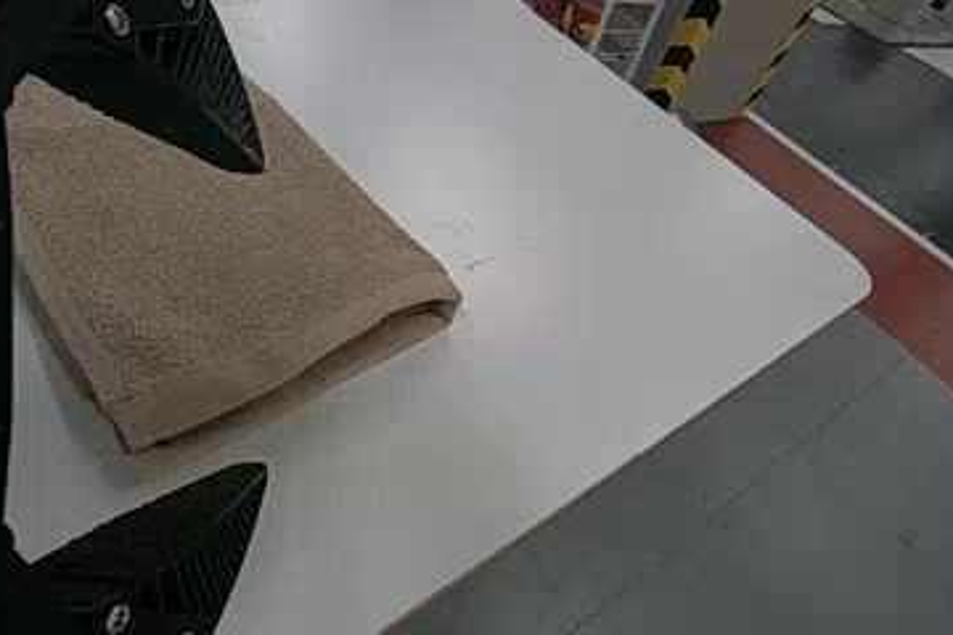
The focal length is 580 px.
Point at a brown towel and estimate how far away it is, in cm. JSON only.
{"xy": [210, 273], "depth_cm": 25.5}
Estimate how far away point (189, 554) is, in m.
0.136
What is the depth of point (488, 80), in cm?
49.7
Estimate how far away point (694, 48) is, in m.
2.252
